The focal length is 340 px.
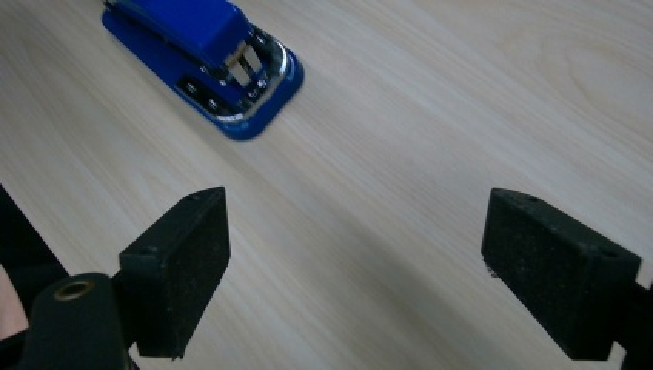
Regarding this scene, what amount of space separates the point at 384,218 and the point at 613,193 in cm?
10.1

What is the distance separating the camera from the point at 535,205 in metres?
0.083

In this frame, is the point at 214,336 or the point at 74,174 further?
the point at 74,174

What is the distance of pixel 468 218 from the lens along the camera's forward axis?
0.153m

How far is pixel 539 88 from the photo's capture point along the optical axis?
0.539 feet

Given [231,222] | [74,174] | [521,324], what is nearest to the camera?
[521,324]

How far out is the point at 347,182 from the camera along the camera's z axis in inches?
6.55

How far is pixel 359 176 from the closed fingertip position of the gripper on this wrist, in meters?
0.056

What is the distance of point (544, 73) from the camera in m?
0.166

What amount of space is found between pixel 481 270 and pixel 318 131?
0.102 metres

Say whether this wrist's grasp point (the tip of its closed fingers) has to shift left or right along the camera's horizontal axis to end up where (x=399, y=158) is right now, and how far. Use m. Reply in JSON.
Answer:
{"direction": "right", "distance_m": 0.028}

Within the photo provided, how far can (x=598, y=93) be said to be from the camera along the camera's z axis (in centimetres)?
15.9

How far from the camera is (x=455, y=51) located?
0.176 metres

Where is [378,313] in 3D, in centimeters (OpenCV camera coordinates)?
(2.4, 5.7, 14.9)

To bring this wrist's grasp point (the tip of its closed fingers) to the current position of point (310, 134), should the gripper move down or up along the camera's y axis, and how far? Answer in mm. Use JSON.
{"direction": "up", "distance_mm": 35}

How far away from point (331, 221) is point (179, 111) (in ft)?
0.361

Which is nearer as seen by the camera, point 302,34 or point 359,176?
point 359,176

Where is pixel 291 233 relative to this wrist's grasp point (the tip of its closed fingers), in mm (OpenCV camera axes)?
(-25, 15, 52)

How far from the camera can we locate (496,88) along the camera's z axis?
0.550ft

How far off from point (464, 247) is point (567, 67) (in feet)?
0.346

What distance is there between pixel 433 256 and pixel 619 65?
0.131 meters

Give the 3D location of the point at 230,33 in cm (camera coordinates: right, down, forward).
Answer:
(-3.7, -6.0, 13.1)

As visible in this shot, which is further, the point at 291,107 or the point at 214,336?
the point at 291,107

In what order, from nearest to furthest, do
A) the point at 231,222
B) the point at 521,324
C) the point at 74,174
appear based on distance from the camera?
the point at 521,324 < the point at 231,222 < the point at 74,174

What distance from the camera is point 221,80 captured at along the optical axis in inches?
6.59

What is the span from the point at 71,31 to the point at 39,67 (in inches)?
1.23

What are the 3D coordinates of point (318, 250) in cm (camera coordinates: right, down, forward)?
(-0.3, 3.1, 16.0)
